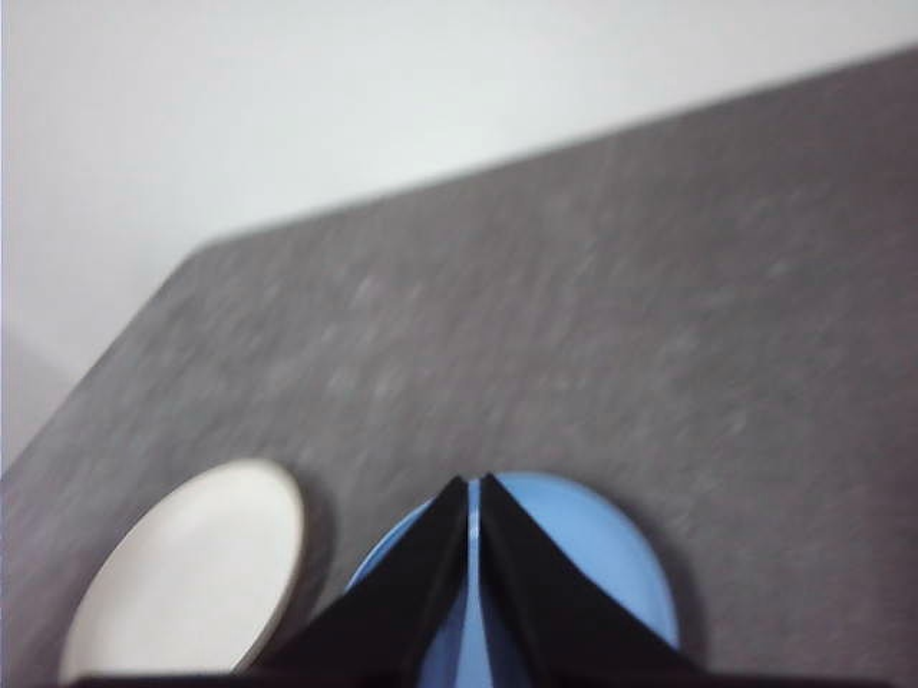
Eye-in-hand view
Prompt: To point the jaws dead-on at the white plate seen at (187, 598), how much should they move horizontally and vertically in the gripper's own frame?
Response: left 209 mm, down 277 mm

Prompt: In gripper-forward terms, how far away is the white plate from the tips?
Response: 274 mm

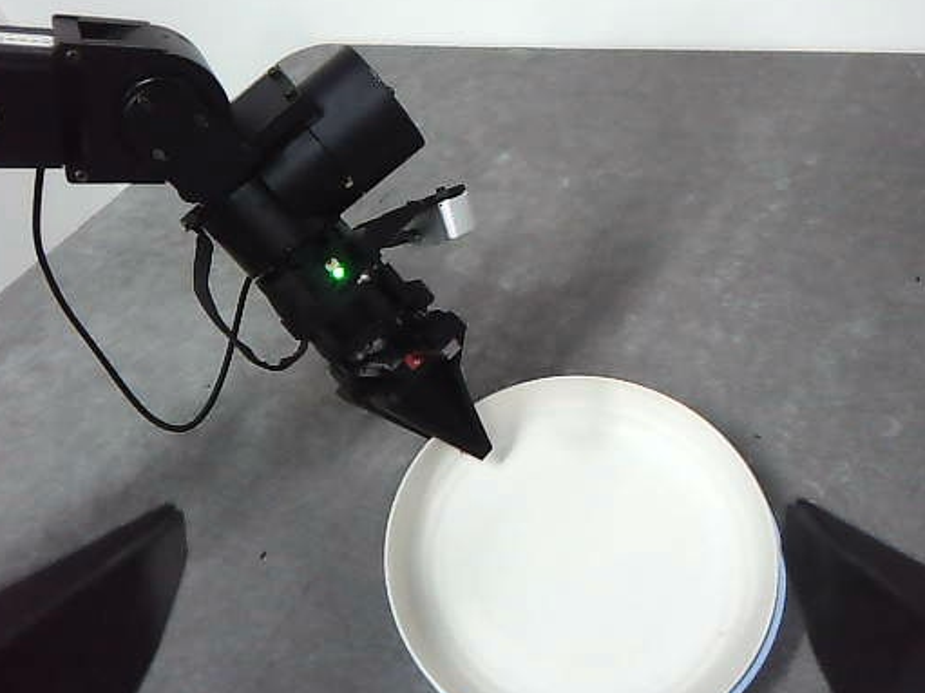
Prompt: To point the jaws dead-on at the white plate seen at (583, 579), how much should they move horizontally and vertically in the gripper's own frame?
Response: right 54 mm, down 216 mm

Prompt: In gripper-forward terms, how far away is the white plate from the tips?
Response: 262 mm

